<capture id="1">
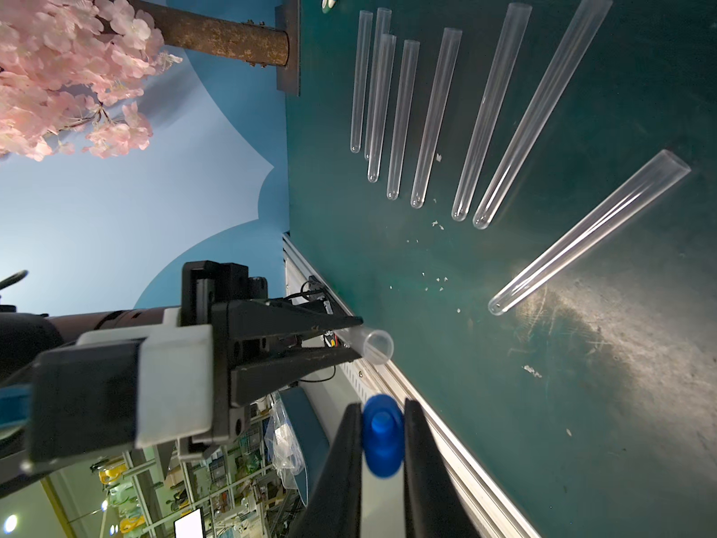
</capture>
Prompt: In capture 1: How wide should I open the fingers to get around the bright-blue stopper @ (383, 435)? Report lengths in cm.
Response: 1.2

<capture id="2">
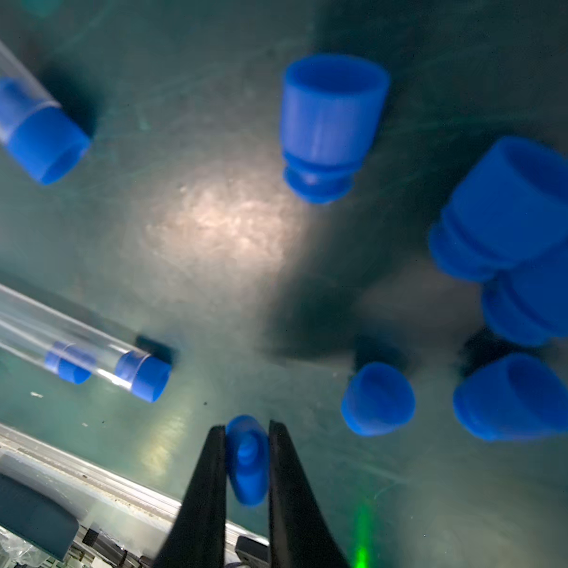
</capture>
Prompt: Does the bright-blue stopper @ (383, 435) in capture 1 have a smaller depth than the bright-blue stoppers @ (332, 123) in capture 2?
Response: Nope

